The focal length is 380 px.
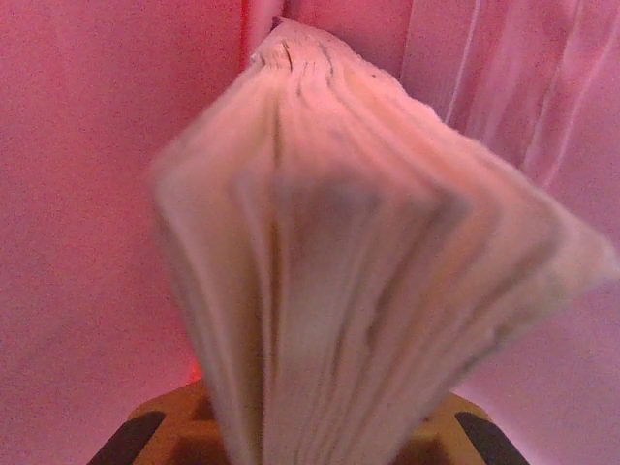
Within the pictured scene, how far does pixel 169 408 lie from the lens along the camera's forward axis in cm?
6.5

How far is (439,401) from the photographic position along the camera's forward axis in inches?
2.49

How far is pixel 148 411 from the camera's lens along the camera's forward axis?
0.064 meters

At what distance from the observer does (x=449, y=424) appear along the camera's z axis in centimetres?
6.0

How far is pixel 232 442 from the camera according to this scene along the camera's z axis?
5.8 cm

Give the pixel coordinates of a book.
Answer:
(320, 242)

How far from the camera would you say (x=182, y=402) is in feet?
0.218

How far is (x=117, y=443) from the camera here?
5.5 cm

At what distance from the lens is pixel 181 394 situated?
6.9 cm
